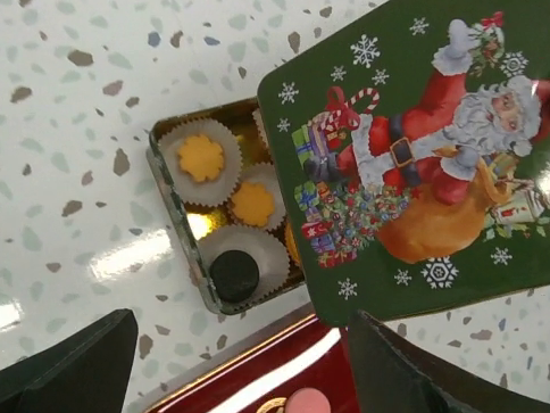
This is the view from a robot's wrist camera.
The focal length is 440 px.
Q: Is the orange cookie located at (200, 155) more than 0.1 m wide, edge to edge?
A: No
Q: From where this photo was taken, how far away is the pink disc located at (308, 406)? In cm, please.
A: 41.0
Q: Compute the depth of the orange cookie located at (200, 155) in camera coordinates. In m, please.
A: 0.399
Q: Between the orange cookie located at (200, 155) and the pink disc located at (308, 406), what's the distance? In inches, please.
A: 9.9
